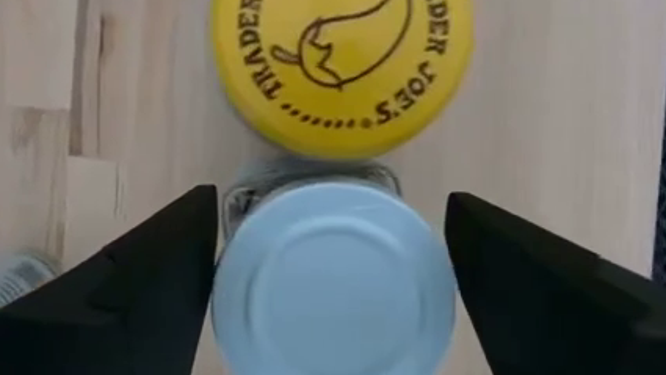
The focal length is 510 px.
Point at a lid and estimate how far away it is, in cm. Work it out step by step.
Location: (342, 32)
Opposite edges: (212, 25), (470, 25)
Apparent size = 470 - 212 = 258 px
Physical size ≈ 4.7 cm
Distance = focal length × physical size / apparent size = 510 × 4.7 / 258 = 9.3 cm
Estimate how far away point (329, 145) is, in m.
0.093
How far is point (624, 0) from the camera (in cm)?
20.1
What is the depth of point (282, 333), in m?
0.089
